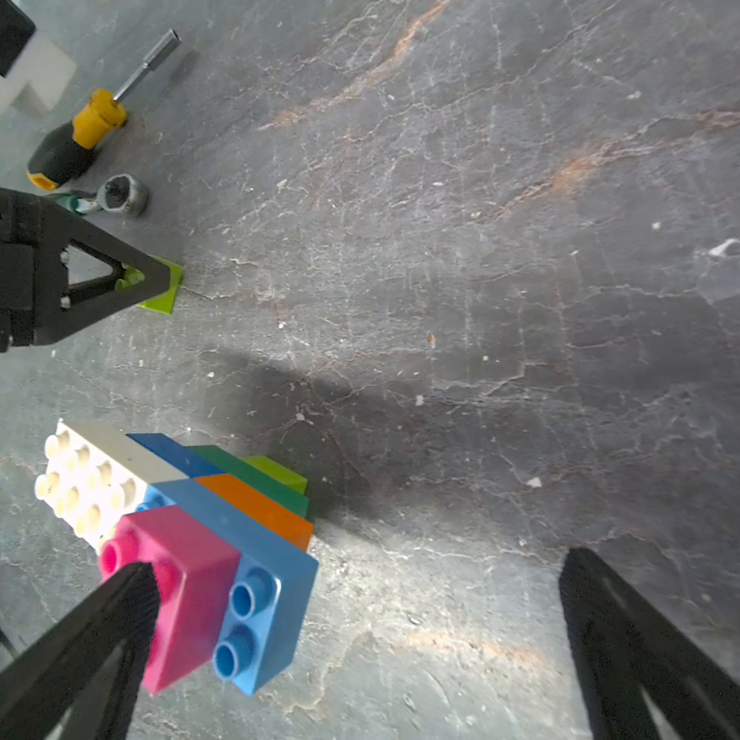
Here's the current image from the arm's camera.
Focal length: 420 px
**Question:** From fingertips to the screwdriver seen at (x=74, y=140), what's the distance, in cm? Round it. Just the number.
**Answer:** 41

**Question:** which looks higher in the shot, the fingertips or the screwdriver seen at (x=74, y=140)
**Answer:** the screwdriver seen at (x=74, y=140)

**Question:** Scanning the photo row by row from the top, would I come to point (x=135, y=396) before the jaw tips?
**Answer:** yes

